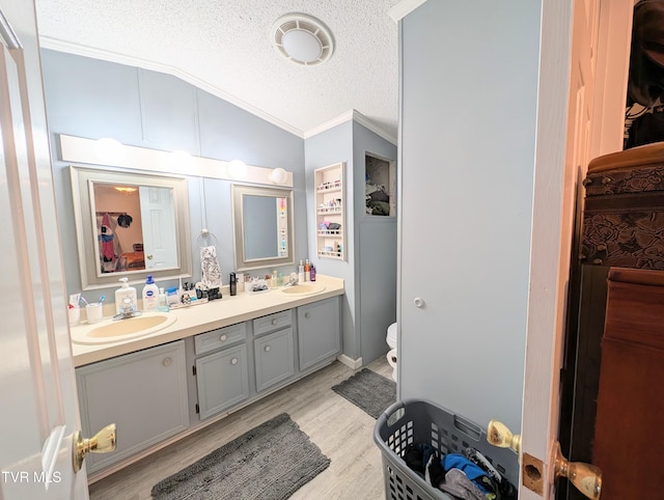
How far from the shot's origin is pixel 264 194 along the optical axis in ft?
7.88

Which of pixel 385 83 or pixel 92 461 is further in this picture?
pixel 385 83

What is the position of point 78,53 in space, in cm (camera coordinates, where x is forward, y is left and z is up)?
(151, 154, 119)

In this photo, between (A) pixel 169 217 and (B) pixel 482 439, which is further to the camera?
(A) pixel 169 217

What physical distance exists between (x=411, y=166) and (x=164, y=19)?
1587mm

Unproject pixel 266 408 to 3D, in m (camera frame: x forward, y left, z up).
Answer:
(1.94, 0.51, -1.23)

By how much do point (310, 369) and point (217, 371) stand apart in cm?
87

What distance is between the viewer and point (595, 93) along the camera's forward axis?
68 cm

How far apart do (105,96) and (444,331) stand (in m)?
2.47

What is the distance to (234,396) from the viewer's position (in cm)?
178

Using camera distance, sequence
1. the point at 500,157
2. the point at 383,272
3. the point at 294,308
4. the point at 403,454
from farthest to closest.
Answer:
the point at 383,272, the point at 294,308, the point at 403,454, the point at 500,157

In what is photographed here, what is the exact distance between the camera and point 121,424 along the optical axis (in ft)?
4.44

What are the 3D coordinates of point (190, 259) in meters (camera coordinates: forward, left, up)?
(2.00, 1.13, -0.08)

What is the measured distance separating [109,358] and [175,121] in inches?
64.8

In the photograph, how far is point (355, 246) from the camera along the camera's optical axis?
2297mm

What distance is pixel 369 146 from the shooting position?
2.40 metres

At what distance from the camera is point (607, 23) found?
691 mm

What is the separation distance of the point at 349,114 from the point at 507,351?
205 cm

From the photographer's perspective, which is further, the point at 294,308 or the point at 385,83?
the point at 294,308

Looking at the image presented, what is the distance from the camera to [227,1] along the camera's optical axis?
1.27 m

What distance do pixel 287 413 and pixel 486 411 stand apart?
1.38m

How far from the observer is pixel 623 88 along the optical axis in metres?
0.69

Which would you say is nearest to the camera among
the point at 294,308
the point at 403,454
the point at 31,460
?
the point at 31,460
